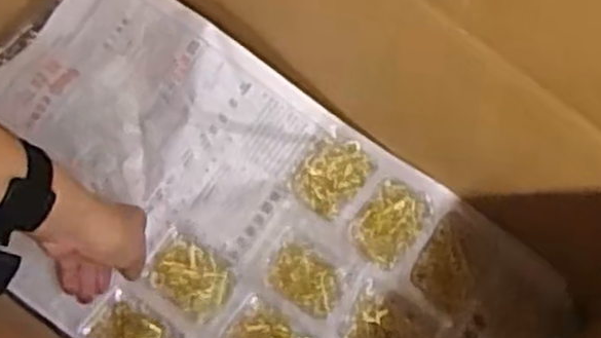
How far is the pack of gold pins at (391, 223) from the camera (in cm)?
73.7
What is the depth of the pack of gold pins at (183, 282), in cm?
72.4
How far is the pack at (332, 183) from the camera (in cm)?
75.1
